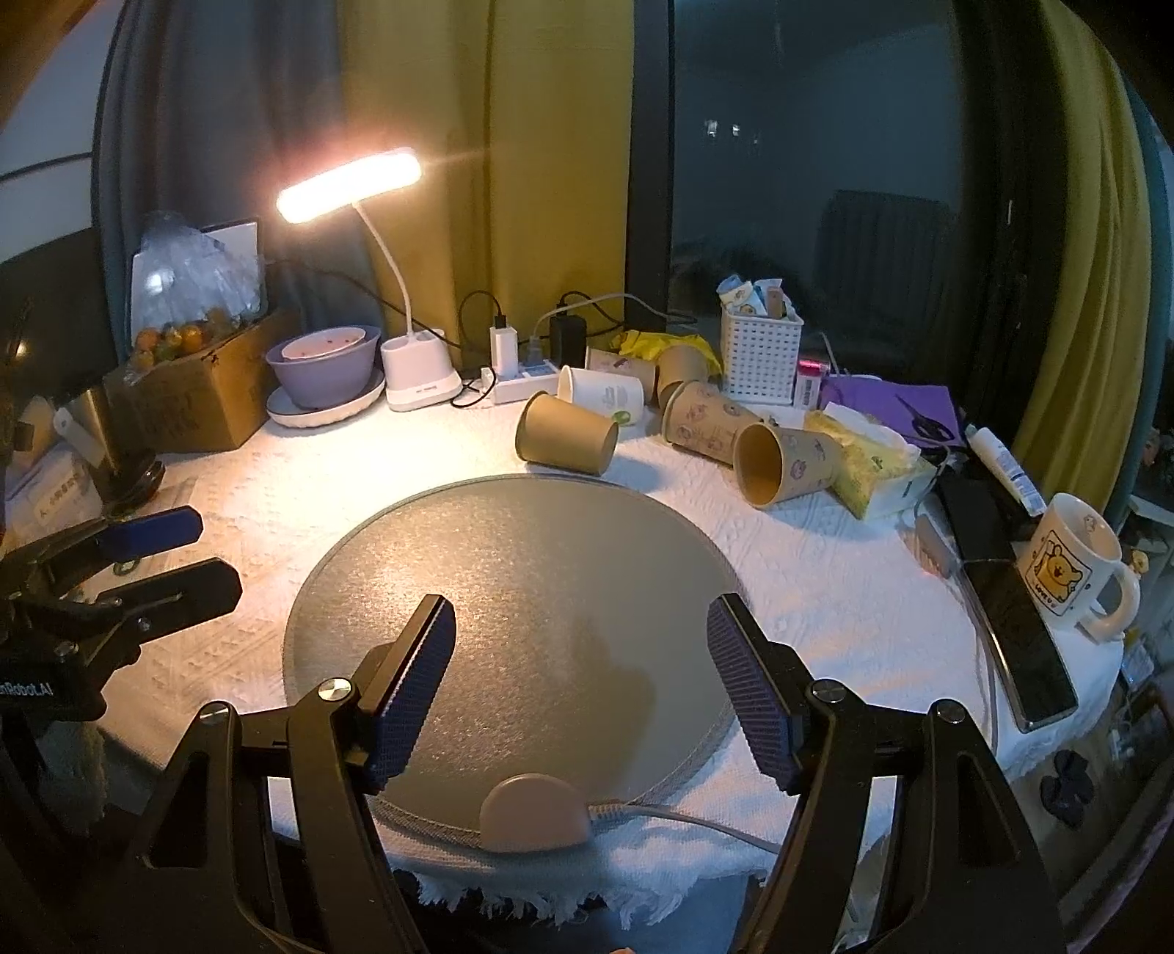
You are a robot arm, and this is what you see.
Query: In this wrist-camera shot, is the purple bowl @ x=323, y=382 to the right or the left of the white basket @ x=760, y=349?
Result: left
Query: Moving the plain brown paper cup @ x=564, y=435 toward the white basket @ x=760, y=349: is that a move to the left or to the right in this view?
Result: right
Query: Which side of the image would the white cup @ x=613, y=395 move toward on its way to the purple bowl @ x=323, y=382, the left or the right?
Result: left
